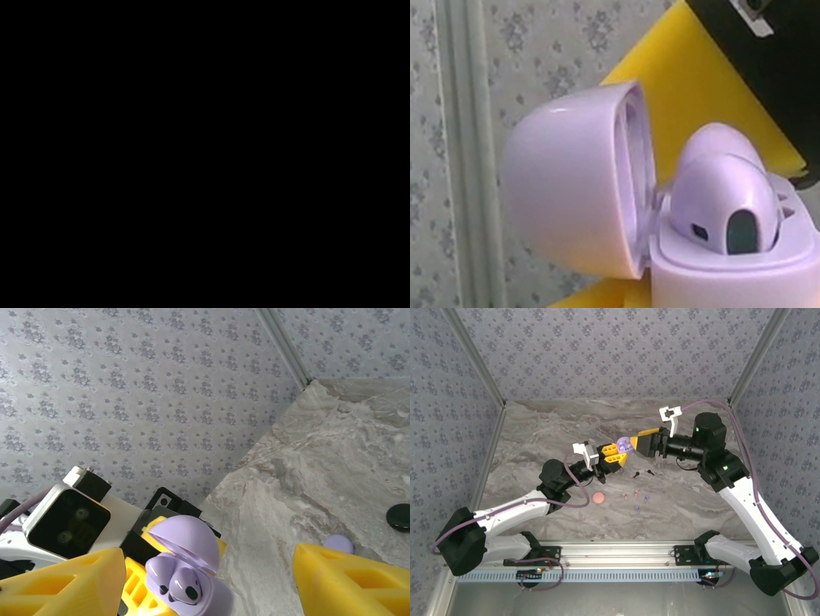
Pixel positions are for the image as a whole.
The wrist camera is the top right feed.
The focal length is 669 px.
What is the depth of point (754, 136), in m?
0.170
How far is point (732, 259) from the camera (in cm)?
7.1
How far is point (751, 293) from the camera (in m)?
0.069
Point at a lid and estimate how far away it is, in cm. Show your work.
Pixel: (580, 176)
Edge pixels: (572, 94), (588, 272)
Size in pixels = √((588 - 572)² + (272 - 94)²) = 179 px
Physical size ≈ 2.1 cm
Distance = focal length × physical size / size in pixels = 669 × 2.1 / 179 = 7.8 cm
